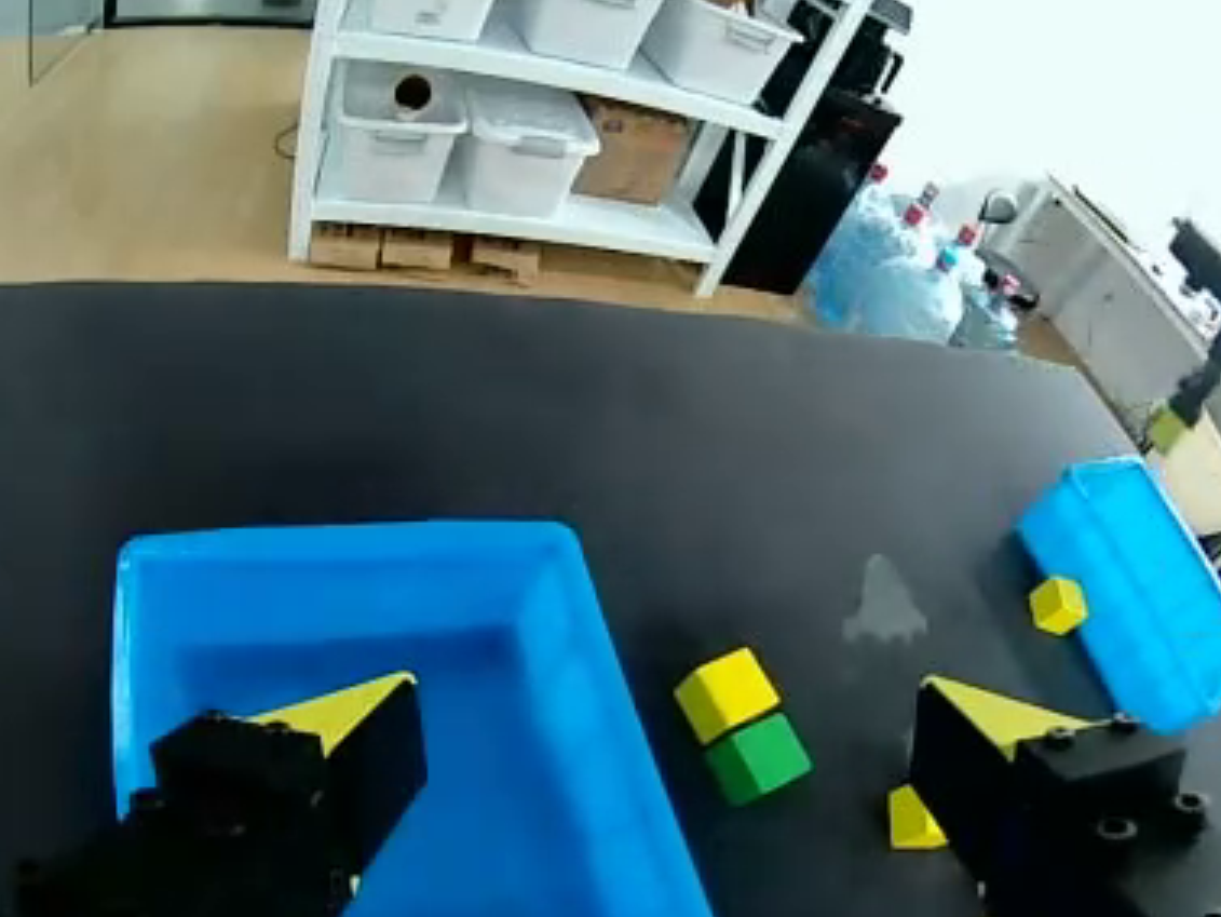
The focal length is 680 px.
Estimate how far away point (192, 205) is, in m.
1.377
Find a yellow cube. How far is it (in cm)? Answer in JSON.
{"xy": [723, 691], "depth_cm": 27.9}
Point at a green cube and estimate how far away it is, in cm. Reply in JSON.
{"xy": [759, 756], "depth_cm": 26.6}
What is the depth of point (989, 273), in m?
1.943
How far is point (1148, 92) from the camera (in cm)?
229.9
